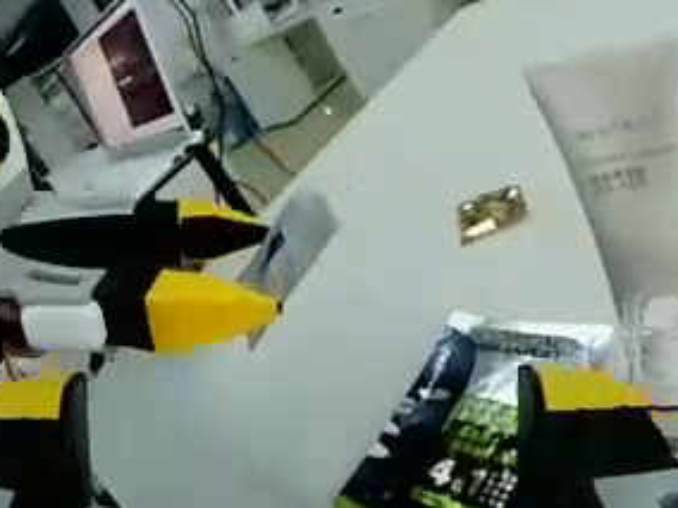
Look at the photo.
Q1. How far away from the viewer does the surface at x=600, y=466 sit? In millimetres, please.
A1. 75 millimetres.

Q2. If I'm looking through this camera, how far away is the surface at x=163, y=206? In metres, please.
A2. 0.244 metres.

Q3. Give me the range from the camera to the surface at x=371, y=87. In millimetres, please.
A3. 3025 millimetres.

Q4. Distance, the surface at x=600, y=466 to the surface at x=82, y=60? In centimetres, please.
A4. 98.0 centimetres.

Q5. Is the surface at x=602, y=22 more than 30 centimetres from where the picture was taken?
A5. Yes.

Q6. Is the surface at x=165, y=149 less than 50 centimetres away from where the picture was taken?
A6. No.

